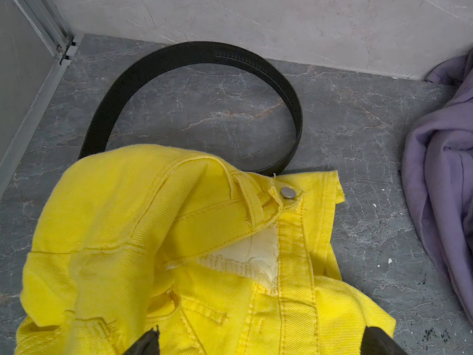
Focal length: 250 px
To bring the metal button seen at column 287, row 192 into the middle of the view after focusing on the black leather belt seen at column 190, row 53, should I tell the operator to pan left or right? right
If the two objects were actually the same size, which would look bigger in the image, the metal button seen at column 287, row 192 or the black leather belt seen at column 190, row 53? the metal button
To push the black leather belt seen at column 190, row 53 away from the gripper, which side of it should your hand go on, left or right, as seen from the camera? right
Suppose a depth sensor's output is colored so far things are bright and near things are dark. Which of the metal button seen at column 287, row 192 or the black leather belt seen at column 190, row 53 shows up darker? the metal button
